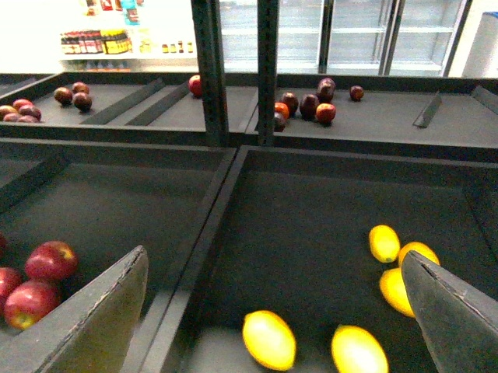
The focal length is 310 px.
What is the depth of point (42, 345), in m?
0.061
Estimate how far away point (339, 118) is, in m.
1.228
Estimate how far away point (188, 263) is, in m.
0.528
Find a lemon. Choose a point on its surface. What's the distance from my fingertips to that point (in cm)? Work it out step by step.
Where the fingertips would meet: pixel (273, 259), depth ≈ 10.0 cm
Lemon: pixel (268, 337), depth ≈ 43.6 cm
Ahead = object depth − fingertip depth = 43.6 − 10.0 = 33.6 cm
Right of the fingertips ≈ 2.0 cm
Down from the fingertips ≈ 18.6 cm
Distance = √(ahead² + right² + down²) = √(33.6² + 2.0² + 18.6²) = 38.5 cm
